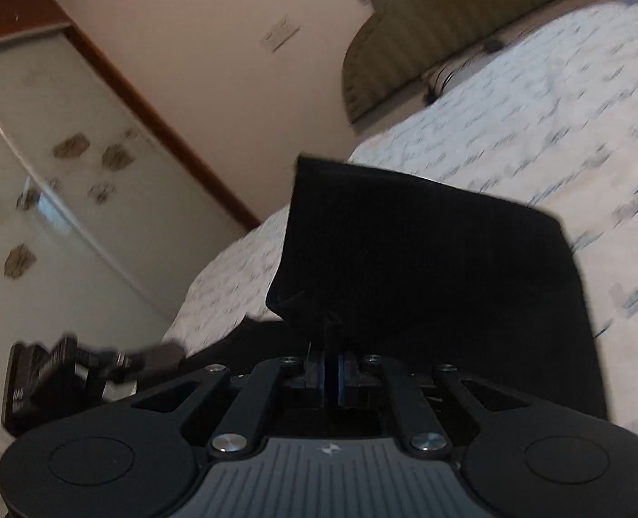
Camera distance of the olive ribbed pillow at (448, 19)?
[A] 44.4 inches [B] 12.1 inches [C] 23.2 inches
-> A
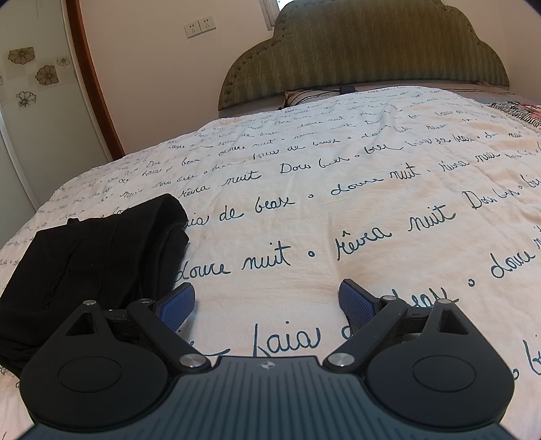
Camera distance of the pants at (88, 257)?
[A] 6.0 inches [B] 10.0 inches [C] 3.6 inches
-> A
